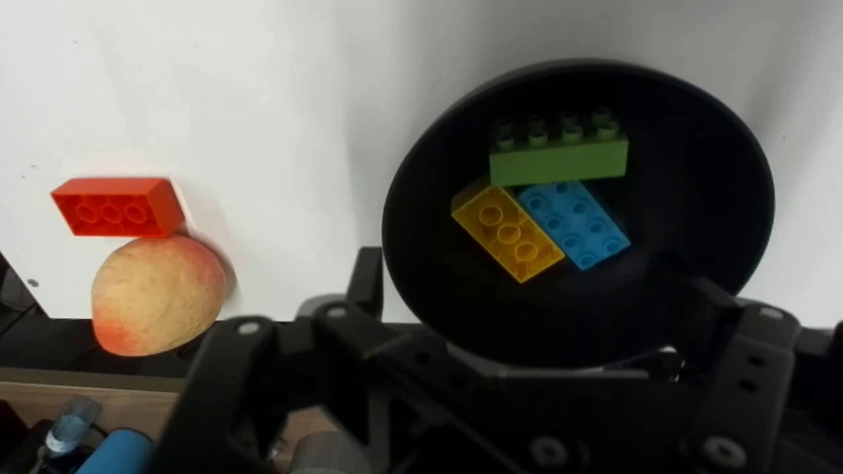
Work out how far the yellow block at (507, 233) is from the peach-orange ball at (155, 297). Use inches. Around 8.1 in.
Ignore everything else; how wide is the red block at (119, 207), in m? 0.038 m, roughly.
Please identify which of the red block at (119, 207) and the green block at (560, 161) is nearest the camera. The green block is in front.
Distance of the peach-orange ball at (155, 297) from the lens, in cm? Looks like 28.0 cm.
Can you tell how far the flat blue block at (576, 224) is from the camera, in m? Somewhere near 0.251 m.
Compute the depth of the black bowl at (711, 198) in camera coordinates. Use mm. 222 mm, roughly.
